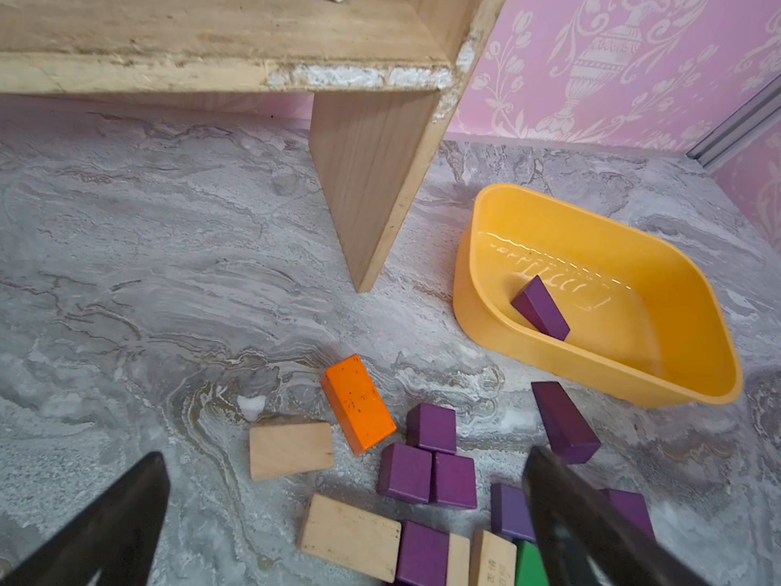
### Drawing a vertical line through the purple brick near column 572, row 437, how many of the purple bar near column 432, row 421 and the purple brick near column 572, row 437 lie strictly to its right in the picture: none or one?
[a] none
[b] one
[a] none

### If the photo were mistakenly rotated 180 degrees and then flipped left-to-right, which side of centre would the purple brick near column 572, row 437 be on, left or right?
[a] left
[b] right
[b] right

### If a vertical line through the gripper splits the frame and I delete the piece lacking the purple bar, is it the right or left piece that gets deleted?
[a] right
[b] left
[b] left

